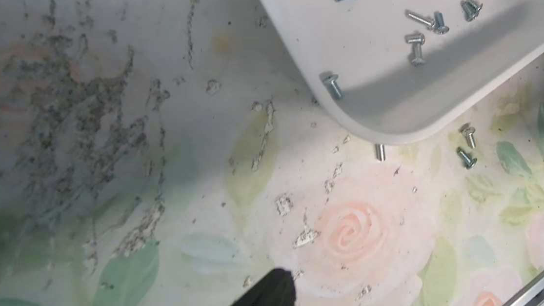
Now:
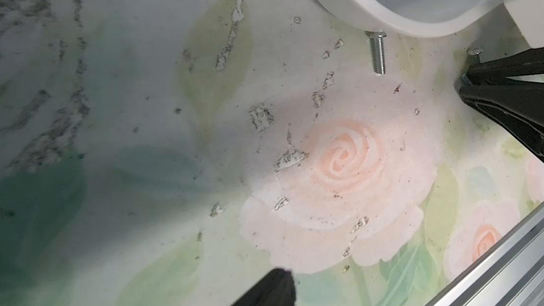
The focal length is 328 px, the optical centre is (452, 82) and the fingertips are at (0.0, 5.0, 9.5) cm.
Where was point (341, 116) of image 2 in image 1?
[348, 199]
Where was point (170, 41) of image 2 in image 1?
[220, 153]
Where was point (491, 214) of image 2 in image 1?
[490, 281]
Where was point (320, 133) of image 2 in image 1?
[331, 214]
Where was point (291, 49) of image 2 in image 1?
[308, 148]
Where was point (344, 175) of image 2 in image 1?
[350, 249]
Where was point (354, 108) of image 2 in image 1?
[359, 191]
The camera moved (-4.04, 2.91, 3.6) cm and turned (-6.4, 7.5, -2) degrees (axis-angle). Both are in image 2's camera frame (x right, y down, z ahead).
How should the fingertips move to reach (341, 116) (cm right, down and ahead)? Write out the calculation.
In image 1: (348, 199)
Lens distortion: small, but non-square pixels can throw off triangulation
Depth by eye ≈ 18.3 cm
Right of the camera = (x - centre x) · depth / focal length = (341 - 452) · 18.3 / 328 = -6.2 cm
Down from the camera = (y - centre y) · depth / focal length = (116 - 82) · 18.3 / 328 = 1.9 cm
From the fingertips = (right, down, depth) - fingertips = (-6.2, 1.9, 18.3) - (0.0, 5.0, 9.5) = (-6.2, -3.1, 8.8) cm
Would closing now pinch that exact spot? no
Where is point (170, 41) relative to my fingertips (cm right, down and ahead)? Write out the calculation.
In image 1: (220, 153)
Lens distortion: small, but non-square pixels can throw off triangulation
Depth by eye ≈ 13.9 cm
Right of the camera = (x - centre x) · depth / focal length = (170 - 452) · 13.9 / 328 = -12.0 cm
Down from the camera = (y - centre y) · depth / focal length = (41 - 82) · 13.9 / 328 = -1.7 cm
From the fingertips = (right, down, depth) - fingertips = (-12.0, -1.7, 13.9) - (0.0, 5.0, 9.5) = (-12.0, -6.7, 4.4) cm
Would closing now pinch that exact spot? no
